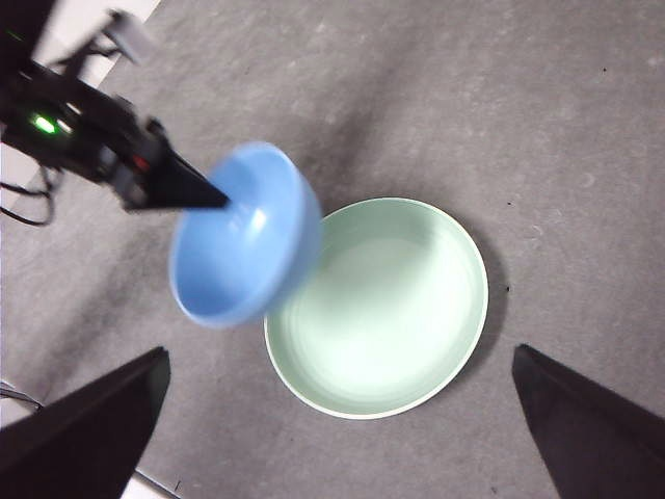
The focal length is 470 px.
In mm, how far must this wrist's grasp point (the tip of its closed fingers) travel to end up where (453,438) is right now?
259

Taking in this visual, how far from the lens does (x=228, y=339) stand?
46.1 centimetres

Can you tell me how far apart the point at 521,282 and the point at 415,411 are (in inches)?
5.23

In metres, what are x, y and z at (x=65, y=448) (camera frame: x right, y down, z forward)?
(-0.049, 0.036, 0.083)

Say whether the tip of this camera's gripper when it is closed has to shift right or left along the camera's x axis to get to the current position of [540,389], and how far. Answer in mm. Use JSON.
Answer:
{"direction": "right", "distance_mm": 44}

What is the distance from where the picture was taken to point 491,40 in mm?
513

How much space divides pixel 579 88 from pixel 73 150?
0.432 metres

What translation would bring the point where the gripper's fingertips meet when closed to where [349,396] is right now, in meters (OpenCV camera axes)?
(0.006, 0.091, 0.256)

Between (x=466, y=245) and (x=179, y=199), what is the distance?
0.235 meters

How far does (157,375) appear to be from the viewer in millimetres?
116

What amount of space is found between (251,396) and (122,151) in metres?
0.233

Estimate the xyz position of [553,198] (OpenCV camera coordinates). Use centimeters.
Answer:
(18.1, -4.3, 40.1)

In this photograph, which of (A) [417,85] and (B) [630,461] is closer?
(B) [630,461]

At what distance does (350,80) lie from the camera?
0.573 metres

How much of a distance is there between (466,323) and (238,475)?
0.743 ft

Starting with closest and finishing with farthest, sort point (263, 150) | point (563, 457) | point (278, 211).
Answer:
1. point (563, 457)
2. point (263, 150)
3. point (278, 211)

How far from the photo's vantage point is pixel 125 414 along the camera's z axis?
0.333 feet

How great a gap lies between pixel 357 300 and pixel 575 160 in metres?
0.225

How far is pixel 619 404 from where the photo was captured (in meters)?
0.089

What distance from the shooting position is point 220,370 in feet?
1.470

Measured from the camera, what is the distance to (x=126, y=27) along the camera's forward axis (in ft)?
1.138

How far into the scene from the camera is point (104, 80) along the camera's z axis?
2.693 feet

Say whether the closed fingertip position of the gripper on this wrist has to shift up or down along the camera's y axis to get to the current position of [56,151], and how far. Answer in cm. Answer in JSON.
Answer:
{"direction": "up", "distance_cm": 9.6}

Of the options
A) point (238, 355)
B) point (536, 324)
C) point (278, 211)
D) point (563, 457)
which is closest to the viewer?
point (563, 457)

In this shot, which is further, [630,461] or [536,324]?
[536,324]

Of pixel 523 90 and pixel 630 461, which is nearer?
pixel 630 461

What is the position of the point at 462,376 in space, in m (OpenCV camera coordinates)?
(0.094, 0.099, 0.362)
